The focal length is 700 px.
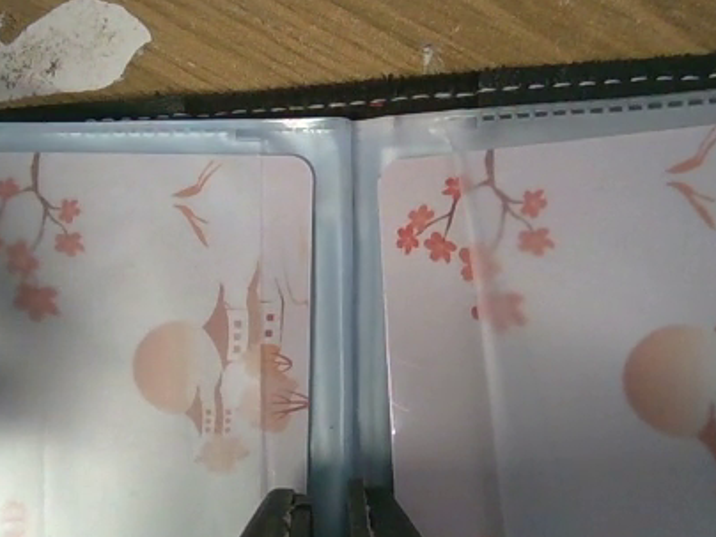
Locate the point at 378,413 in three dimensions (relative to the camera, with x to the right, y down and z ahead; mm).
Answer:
(3, 19, 89)

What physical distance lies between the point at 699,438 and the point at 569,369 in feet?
0.052

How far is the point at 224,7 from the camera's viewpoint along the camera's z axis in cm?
10.5

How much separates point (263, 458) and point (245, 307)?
2.1 cm

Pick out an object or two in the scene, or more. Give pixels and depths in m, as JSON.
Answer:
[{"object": "sleeve", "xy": [334, 305], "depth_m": 0.092}]

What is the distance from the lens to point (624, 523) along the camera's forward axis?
0.080 meters

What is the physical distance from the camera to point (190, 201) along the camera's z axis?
9.4cm

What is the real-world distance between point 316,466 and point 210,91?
57mm

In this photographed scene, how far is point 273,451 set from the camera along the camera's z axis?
0.093m

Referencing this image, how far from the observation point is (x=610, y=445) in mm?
81

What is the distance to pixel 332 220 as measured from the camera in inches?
3.64

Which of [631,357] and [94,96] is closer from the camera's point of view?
[631,357]

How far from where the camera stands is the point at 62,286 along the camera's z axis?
0.096 metres

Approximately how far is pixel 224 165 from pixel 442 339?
37 mm

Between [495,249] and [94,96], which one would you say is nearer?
[495,249]

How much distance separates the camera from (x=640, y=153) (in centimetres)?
8.2

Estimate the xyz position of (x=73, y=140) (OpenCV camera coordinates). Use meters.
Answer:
(-0.040, -0.018, 0.096)
